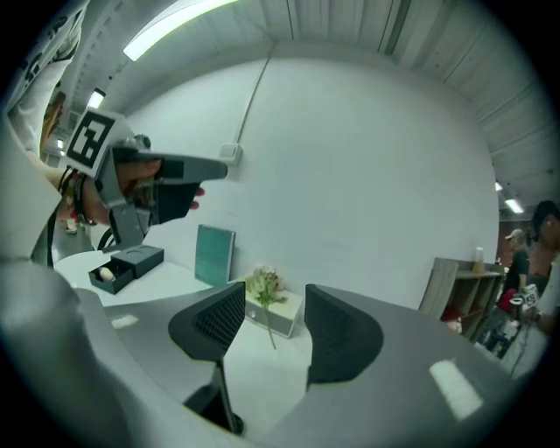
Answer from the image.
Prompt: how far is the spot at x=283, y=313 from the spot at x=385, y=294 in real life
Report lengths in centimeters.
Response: About 45.0 centimeters.

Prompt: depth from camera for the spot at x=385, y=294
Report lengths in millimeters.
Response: About 415 millimeters.

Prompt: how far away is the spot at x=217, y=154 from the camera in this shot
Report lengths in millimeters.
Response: About 562 millimeters.

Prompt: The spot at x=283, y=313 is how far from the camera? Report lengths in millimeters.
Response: About 315 millimeters.

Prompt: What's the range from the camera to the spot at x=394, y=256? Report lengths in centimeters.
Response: About 41.7 centimeters.

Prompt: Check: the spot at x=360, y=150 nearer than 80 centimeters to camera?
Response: Yep.

